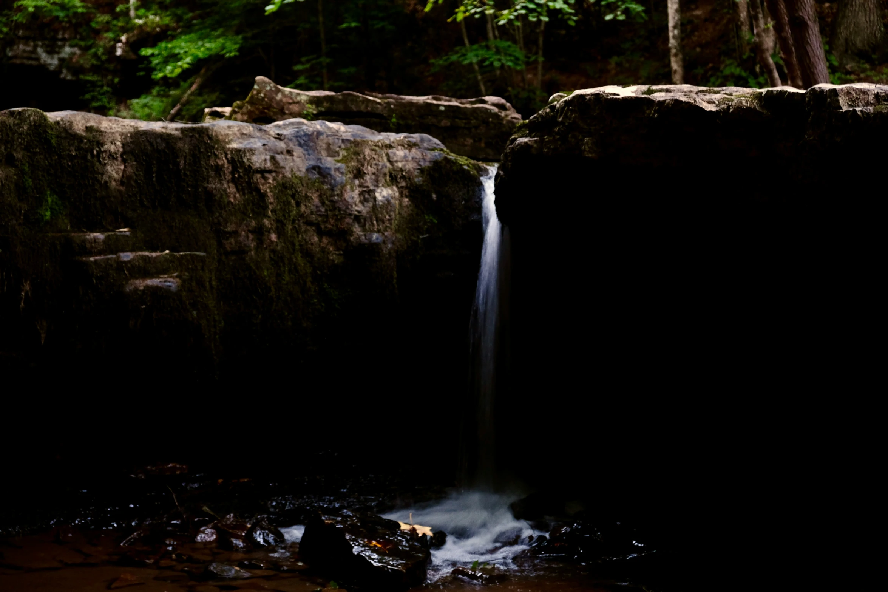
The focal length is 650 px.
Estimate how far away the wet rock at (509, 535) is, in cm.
470.7
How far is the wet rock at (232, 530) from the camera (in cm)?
448.4
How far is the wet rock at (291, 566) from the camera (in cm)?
398.8
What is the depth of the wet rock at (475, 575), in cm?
395.5
